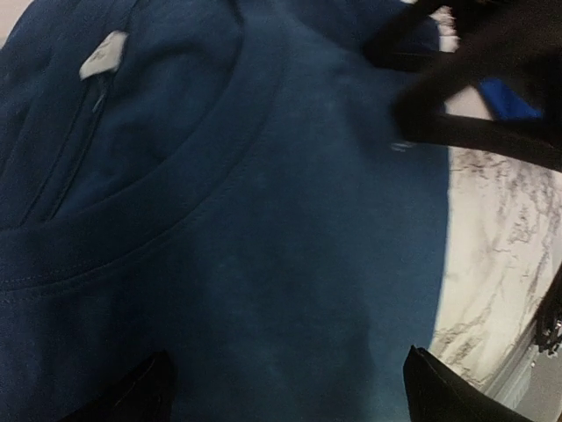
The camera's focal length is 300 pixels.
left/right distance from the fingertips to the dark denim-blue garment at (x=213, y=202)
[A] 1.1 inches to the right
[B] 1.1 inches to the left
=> B
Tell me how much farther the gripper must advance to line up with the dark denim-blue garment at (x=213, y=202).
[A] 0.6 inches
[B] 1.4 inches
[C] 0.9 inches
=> B
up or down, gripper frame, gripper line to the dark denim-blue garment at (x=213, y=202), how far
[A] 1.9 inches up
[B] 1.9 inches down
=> A
